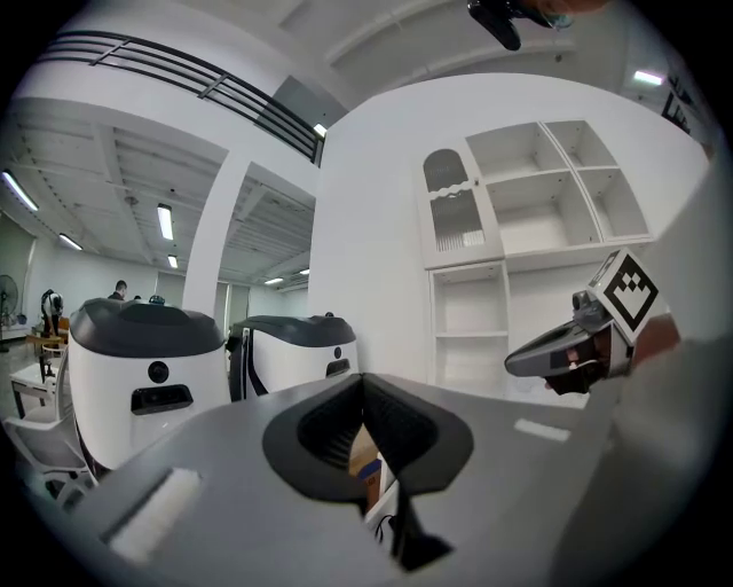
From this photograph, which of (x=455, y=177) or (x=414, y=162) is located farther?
(x=414, y=162)

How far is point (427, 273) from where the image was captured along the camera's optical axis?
2.170 feet

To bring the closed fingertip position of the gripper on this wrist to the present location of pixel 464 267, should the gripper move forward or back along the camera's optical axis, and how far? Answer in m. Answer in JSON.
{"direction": "forward", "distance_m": 0.470}

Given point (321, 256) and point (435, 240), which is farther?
point (321, 256)

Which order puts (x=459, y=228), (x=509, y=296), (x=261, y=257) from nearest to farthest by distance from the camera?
(x=509, y=296) → (x=459, y=228) → (x=261, y=257)

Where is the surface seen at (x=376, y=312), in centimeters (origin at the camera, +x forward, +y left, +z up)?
(106.0, -8.7, -13.5)

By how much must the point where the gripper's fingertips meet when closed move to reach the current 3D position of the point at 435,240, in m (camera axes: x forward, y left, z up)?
(0.532, -0.285, 0.255)

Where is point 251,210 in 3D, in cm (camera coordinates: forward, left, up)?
(189.9, 143.7, 104.5)

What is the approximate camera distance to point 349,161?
4.918ft

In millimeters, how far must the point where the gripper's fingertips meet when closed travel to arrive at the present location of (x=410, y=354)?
861

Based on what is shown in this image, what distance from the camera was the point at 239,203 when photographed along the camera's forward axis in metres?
1.945

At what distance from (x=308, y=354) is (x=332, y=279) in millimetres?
807

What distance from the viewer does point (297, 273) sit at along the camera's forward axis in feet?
16.052

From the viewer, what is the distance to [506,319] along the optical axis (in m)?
0.483

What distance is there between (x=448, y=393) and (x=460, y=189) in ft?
2.587

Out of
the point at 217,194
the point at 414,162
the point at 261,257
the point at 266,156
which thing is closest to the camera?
the point at 414,162

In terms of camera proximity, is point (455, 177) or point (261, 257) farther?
point (261, 257)

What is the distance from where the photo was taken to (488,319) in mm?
686

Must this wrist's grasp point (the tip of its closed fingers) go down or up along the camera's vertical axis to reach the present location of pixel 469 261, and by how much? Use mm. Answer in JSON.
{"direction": "up", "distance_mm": 157}

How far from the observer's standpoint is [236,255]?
3619mm

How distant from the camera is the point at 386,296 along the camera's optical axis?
3.377 feet

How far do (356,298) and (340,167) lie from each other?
1.409 metres

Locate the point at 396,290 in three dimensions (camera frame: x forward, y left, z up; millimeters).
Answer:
(991, -202, 1)

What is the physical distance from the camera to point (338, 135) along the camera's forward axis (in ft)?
5.908

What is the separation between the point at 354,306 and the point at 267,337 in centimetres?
64.1

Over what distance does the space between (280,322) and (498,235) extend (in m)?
0.906

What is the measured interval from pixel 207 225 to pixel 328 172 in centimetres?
138.3
